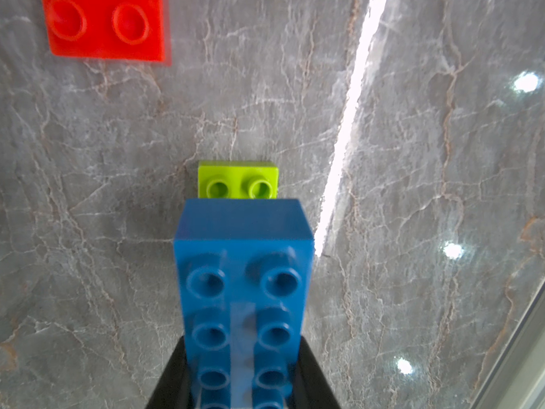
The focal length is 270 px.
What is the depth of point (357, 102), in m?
0.107
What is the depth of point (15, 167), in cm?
9.6
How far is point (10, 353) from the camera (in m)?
0.121
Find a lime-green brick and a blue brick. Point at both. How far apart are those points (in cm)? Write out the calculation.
Lime-green brick: at (227, 178), depth ≈ 10.3 cm
Blue brick: at (273, 249), depth ≈ 6.3 cm
Offset in the image plane ≈ 2.2 cm
Depth offset = 10.3 − 6.3 = 4.0 cm
Straight-line distance = √(offset in the image plane² + depth offset²) = √(2.2² + 4.0²) = 4.6 cm
